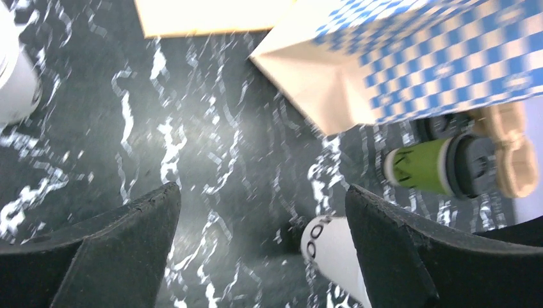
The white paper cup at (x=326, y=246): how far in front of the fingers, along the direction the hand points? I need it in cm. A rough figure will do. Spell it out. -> three centimetres
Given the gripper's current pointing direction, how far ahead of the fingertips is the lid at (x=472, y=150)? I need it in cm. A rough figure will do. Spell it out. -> fourteen centimetres
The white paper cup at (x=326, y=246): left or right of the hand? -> right
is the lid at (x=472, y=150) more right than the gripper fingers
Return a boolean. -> true
